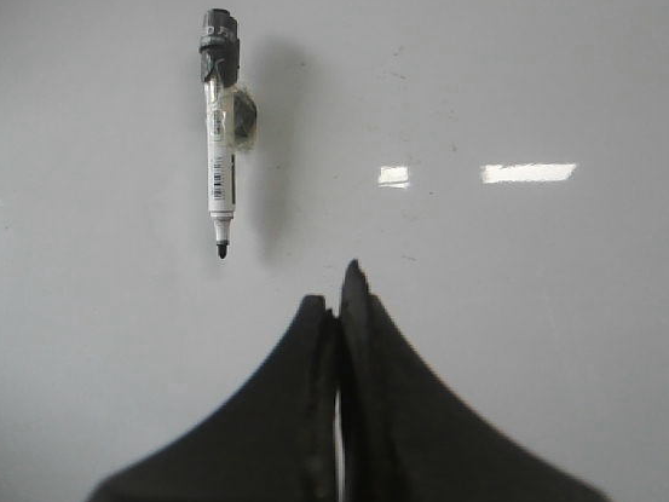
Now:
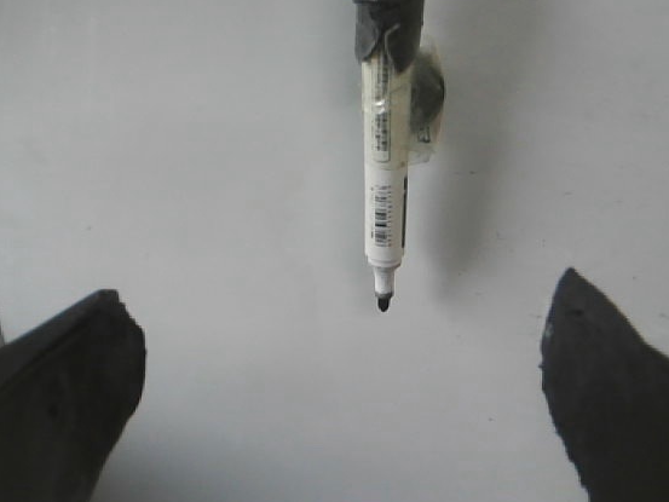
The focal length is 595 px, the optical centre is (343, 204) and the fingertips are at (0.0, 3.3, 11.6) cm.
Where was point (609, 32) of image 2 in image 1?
[344, 83]
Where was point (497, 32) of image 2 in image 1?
[285, 83]
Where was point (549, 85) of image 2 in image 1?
[317, 113]
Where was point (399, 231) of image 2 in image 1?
[230, 191]
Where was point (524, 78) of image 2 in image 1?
[303, 109]
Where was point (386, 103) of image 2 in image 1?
[218, 104]
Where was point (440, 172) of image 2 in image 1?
[258, 168]
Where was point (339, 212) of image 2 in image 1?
[192, 200]
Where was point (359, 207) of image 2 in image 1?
[204, 194]
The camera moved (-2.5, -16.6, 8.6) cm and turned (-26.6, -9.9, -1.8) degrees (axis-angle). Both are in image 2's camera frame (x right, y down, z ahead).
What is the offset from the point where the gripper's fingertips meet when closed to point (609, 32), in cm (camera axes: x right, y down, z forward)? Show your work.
In image 1: (344, 83)
Lens distortion: small
Without the rotation = (344, 83) rotated by (26.6, 9.9, 1.8) degrees = (473, -267)
Parallax in y = -267 - 32 = -299 px
Pixels from centre = -267 - 204 = -471 px
Depth = (focal length × move down - pixels from centre × move ahead) / parallax = (595 × (-16.6) - (-471) × 8.6) / (-299) = (-9877 - (-4050.6)) / (-299) = -5826.4 / (-299) = 19.5 cm
Right of the camera = (x - centre x) × depth / focal length = (609 - 343) × 19.5 / 595 = 8.7 cm
Down from the camera = (y - centre y) × depth / focal length = (32 - 204) × 19.5 / 595 = -5.6 cm
From the fingertips = (right, down, depth) - fingertips = (8.7, -5.6, 19.5) - (0.0, 3.3, 11.6) = (8.7, -8.9, 7.9) cm
Between the fingers? no
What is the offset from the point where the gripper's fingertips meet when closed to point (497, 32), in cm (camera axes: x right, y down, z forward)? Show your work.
In image 1: (285, 83)
Lens distortion: small
Without the rotation = (285, 83) rotated by (26.6, 9.9, 1.8) degrees = (399, -263)
Parallax in y = -263 - 32 = -295 px
Pixels from centre = -263 - 204 = -467 px
Depth = (focal length × move down - pixels from centre × move ahead) / parallax = (595 × (-16.6) - (-467) × 8.6) / (-295) = (-9877 - (-4016.2)) / (-295) = -5860.8 / (-295) = 19.9 cm
Right of the camera = (x - centre x) × depth / focal length = (497 - 343) × 19.9 / 595 = 5.2 cm
Down from the camera = (y - centre y) × depth / focal length = (32 - 204) × 19.9 / 595 = -5.8 cm
From the fingertips = (right, down, depth) - fingertips = (5.2, -5.8, 19.9) - (0.0, 3.3, 11.6) = (5.2, -9.1, 8.3) cm
Between the fingers? no
